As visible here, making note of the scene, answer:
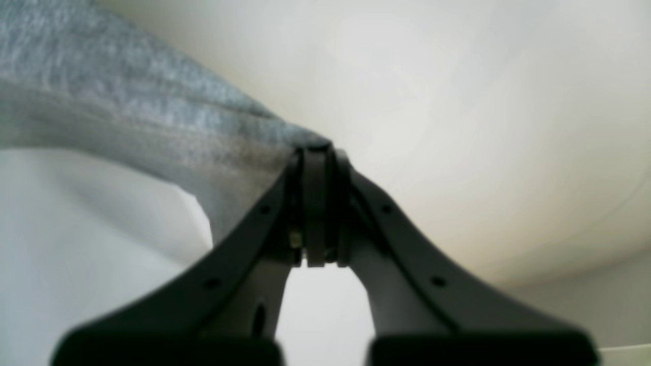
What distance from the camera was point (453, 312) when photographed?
0.05 meters
